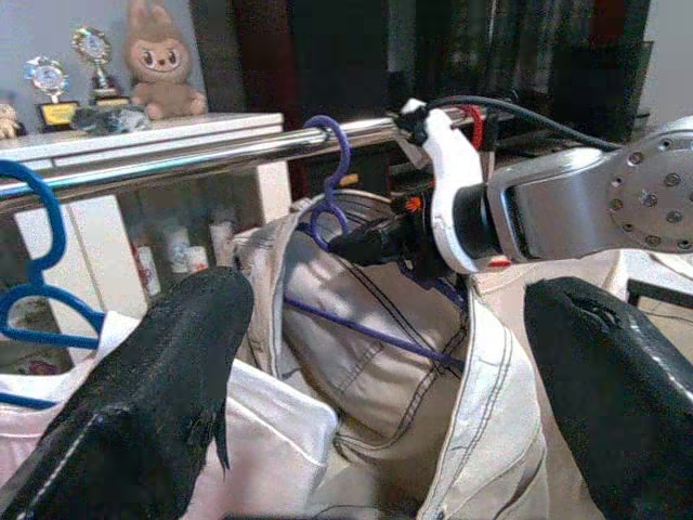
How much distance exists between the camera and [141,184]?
0.253m

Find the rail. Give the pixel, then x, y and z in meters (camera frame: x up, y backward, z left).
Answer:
[195,158], at (0.060, -0.267, 0.093)

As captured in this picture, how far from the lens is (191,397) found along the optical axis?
0.071 meters

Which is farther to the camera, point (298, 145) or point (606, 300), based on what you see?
point (298, 145)

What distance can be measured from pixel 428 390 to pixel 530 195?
0.214 m

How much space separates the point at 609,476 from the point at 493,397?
23.7 cm

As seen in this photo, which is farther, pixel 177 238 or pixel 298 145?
pixel 177 238

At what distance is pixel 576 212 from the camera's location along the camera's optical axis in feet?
0.723

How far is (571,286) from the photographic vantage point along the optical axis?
0.297ft

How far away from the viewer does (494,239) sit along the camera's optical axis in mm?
258

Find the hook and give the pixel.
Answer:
(347, 148)

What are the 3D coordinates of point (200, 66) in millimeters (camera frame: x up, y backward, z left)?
(440, -1008, 342)

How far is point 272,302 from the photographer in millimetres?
370

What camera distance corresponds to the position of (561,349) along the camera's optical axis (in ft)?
0.280

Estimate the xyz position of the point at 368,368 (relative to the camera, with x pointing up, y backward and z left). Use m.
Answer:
(-0.103, -0.412, -0.017)

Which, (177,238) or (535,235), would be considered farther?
(177,238)

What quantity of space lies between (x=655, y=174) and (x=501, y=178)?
0.073 metres

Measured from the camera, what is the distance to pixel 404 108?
279 mm

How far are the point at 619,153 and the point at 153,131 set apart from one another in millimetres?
751
